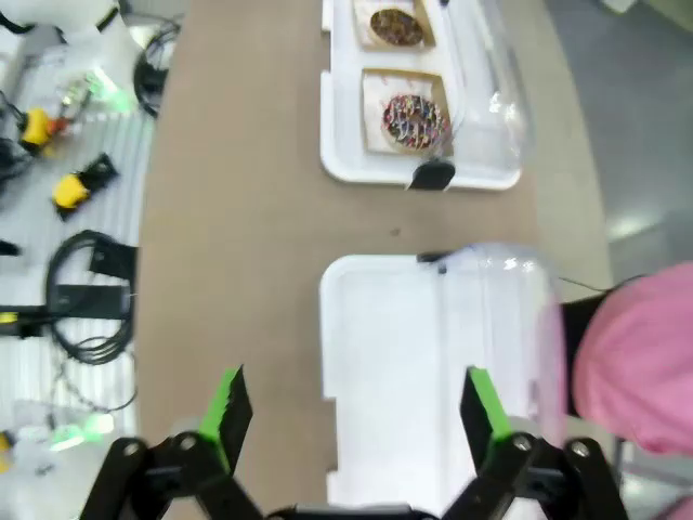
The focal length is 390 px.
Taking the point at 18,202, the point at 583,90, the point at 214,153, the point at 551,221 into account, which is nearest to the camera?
the point at 214,153

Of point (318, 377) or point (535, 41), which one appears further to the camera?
point (535, 41)

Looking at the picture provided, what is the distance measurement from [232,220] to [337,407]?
28.2 centimetres

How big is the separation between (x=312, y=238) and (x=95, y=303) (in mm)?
415

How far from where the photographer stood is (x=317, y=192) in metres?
0.535

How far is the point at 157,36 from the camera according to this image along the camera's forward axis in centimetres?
67.1

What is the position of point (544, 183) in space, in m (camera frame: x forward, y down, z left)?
(1.570, -0.379, -0.880)

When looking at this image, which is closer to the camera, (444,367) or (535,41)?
(444,367)

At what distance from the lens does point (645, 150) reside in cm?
172.7

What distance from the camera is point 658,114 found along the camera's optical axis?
1.812 meters

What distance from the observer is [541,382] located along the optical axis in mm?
336

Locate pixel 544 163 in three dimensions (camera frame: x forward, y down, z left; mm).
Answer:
(1589, -482, -900)

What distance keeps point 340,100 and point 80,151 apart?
54.3 centimetres

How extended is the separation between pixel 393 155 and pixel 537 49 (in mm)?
1847

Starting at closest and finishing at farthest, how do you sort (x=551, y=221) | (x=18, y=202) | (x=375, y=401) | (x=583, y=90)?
1. (x=375, y=401)
2. (x=18, y=202)
3. (x=551, y=221)
4. (x=583, y=90)

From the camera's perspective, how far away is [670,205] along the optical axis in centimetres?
170.1

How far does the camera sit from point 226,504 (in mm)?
70

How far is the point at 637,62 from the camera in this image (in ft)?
6.178

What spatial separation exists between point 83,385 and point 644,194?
8.029 ft

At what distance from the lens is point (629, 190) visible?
5.425 feet

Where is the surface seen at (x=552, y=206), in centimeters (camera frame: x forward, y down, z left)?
(155.6, -27.5, -91.0)

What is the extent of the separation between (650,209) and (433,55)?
1849 mm
